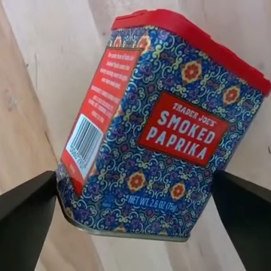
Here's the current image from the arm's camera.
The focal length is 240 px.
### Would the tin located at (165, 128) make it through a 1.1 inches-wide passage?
no

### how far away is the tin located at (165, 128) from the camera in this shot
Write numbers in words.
three inches

